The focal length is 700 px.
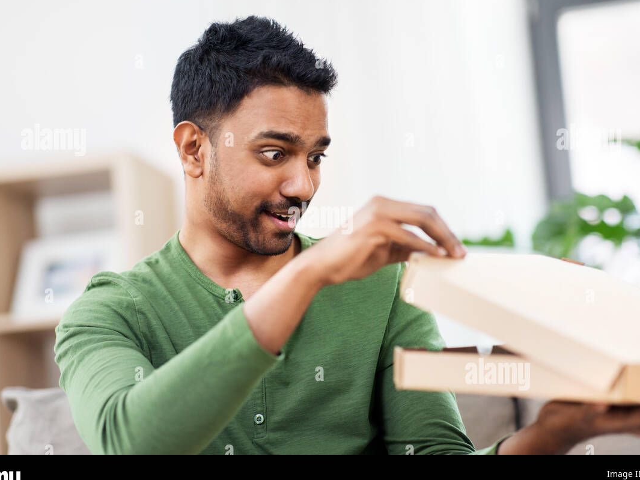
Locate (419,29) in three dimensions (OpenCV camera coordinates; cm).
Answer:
(36, -77, 255)

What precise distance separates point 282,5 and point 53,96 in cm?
90

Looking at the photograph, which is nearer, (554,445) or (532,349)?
(532,349)

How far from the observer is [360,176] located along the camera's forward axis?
2469 mm

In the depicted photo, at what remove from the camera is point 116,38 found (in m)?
2.58

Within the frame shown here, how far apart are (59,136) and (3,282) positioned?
0.57 metres

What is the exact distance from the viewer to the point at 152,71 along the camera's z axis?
101 inches

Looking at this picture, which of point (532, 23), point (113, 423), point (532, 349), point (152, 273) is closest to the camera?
point (532, 349)

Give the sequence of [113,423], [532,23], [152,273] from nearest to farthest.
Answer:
[113,423] < [152,273] < [532,23]

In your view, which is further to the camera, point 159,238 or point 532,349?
point 159,238

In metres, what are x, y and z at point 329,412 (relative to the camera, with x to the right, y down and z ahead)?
(0.01, 0.25, 0.99)

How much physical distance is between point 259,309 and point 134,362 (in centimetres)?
22

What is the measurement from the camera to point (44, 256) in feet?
7.78

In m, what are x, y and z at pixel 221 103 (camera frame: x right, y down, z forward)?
(-0.15, -0.21, 1.08)

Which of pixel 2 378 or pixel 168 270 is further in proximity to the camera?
pixel 2 378

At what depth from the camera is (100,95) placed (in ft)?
8.37

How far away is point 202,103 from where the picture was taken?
1.12 m

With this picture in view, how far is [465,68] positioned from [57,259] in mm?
1590

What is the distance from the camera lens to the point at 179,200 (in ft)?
8.18

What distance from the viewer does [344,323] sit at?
3.43 ft

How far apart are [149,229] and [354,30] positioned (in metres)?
1.03

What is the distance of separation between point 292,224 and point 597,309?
535mm

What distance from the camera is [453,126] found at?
2.51 m
